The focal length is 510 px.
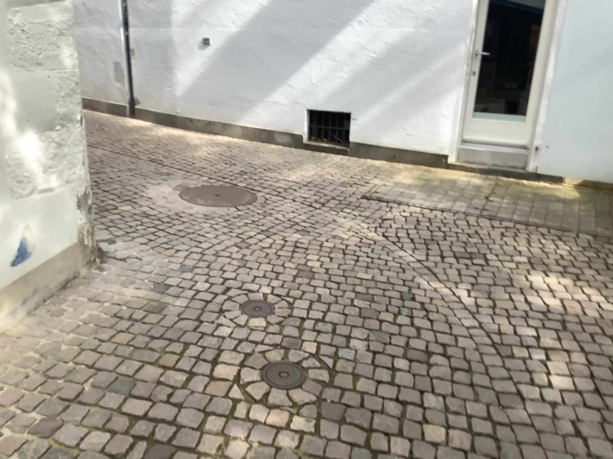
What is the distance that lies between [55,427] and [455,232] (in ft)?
10.8

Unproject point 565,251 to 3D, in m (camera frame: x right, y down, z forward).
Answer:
(2.02, 0.16, 3.89)

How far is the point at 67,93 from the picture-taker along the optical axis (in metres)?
2.69

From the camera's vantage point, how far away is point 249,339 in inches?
99.7

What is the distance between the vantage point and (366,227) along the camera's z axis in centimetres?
430

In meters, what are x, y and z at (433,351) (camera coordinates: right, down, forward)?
(0.66, 0.61, 2.56)

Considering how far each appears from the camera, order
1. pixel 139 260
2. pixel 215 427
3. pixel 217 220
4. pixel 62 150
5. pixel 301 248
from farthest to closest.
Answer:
pixel 217 220
pixel 301 248
pixel 139 260
pixel 62 150
pixel 215 427

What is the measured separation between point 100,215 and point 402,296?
2.44m

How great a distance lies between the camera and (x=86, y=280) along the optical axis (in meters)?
2.99

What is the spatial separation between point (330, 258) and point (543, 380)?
1.64 m

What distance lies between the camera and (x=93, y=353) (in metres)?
2.33

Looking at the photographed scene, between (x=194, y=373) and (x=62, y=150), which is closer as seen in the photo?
(x=194, y=373)

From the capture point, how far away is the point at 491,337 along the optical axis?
272cm

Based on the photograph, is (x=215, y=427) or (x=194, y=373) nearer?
(x=215, y=427)

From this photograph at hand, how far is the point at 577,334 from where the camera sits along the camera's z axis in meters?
2.78

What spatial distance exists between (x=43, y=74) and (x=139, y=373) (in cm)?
152

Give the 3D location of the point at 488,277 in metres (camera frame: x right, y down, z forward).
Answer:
(1.27, 0.32, 3.44)

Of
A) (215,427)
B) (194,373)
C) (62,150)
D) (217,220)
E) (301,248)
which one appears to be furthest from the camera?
(217,220)

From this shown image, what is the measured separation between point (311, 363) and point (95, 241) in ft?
6.23

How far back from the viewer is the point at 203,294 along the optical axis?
116 inches

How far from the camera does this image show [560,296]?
10.5 feet

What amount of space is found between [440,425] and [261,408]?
727 mm
